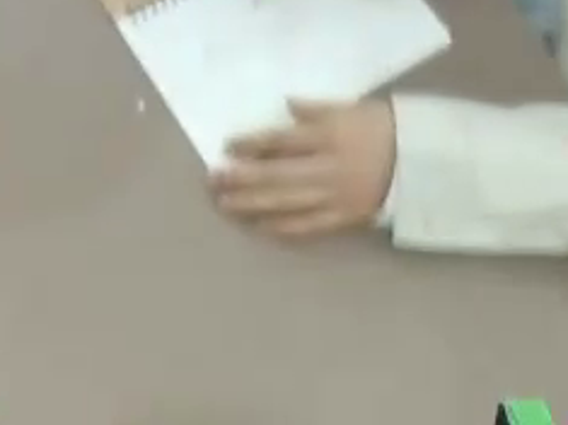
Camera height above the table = 57 cm
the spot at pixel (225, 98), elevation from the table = 0 cm
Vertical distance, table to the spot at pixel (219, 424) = 0 cm
